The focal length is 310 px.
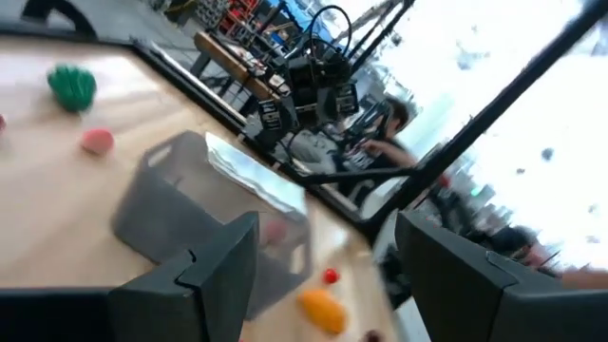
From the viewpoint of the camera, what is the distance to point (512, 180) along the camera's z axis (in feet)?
11.376

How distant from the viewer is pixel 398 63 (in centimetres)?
421.4

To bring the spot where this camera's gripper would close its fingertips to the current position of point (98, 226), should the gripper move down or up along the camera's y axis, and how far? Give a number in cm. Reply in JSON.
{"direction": "down", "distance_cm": 2.9}

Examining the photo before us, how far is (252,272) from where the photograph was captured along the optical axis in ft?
0.313

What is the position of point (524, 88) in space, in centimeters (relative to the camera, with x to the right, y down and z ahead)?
(51.2, -20.0, 71.3)

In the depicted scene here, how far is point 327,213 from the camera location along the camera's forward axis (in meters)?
0.774

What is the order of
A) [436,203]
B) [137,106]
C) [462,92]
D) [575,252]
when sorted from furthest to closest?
[462,92] > [575,252] > [436,203] > [137,106]

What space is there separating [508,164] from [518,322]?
4.138 m

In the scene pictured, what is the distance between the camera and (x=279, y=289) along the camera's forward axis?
295 mm

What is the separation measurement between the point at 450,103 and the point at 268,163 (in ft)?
13.020

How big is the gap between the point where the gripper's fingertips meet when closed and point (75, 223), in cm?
26.4

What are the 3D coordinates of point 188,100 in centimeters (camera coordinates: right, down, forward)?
(-26.9, -16.9, 70.4)

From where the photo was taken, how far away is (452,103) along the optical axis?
404.2cm

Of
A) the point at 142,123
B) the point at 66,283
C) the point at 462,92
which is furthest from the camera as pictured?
the point at 462,92

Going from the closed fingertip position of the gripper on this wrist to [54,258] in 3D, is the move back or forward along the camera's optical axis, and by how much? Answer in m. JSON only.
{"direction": "forward", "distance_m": 0.122}

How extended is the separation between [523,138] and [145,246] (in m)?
4.044

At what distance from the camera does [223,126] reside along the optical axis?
730 mm

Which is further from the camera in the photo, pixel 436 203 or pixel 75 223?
pixel 436 203

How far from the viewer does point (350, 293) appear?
1.704 ft

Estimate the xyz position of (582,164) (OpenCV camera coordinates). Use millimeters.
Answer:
(2764, -92, 3039)

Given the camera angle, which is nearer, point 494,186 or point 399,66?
point 494,186

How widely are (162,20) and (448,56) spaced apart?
4.373m

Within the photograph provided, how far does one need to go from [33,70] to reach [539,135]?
4063 millimetres

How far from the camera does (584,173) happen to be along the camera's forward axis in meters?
3.029

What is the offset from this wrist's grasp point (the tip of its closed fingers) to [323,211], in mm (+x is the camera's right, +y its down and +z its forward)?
(33, 73, 654)

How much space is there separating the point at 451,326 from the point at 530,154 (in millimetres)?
4078
